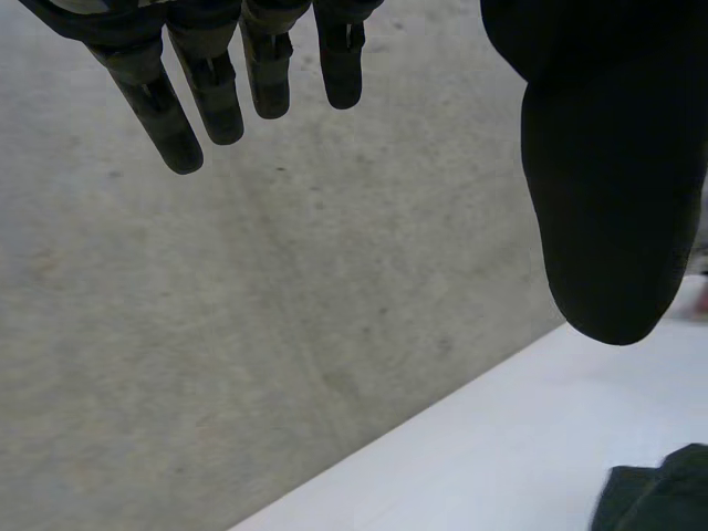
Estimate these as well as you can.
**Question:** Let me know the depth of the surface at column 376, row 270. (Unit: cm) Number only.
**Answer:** 67.6

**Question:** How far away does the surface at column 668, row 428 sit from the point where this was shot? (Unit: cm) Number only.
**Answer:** 39.1

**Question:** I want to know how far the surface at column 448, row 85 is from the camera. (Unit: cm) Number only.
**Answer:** 75.7

